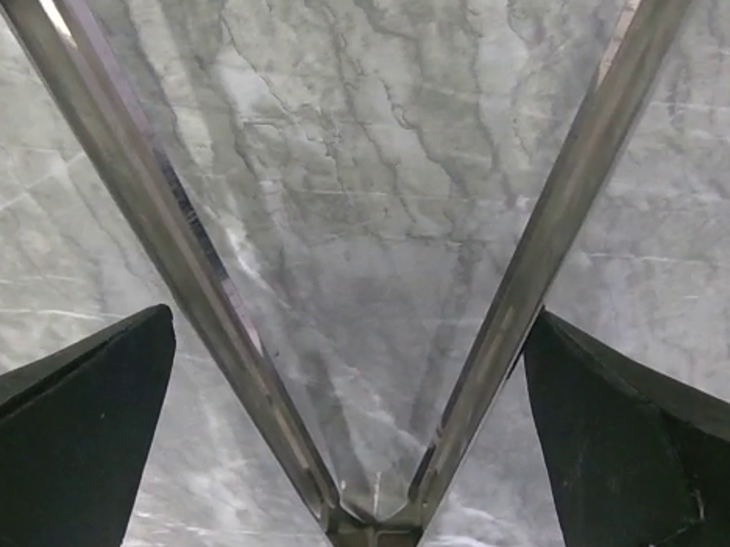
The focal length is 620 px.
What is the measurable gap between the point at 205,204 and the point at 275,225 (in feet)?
0.06

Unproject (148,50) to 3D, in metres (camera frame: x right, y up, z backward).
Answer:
(-0.047, 0.048, -0.130)

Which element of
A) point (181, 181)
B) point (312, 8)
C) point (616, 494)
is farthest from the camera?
point (181, 181)

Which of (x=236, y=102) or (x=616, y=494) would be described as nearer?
(x=616, y=494)

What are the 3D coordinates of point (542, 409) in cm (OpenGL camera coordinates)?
(3.9, -3.0, -13.5)

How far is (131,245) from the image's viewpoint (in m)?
0.16

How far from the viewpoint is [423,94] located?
0.437 ft

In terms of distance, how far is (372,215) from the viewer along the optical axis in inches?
5.89

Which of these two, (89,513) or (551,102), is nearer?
(89,513)

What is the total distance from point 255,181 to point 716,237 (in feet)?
0.37

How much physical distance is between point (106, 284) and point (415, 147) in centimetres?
9.0

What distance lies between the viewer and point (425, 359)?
0.17 meters

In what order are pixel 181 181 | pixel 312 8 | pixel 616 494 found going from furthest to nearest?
pixel 181 181 > pixel 312 8 > pixel 616 494

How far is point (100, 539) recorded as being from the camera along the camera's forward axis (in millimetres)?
114

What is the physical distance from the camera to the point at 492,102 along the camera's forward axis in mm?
134

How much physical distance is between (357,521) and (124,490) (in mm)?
88

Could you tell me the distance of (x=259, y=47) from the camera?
0.424 ft

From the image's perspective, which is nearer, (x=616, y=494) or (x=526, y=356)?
(x=616, y=494)

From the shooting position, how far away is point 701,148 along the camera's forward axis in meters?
0.14

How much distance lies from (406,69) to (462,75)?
0.040 ft

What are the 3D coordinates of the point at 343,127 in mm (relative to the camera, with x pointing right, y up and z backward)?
(-5, 33, -138)

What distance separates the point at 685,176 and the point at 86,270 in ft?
0.50

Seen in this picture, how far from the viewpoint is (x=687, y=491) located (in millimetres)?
73
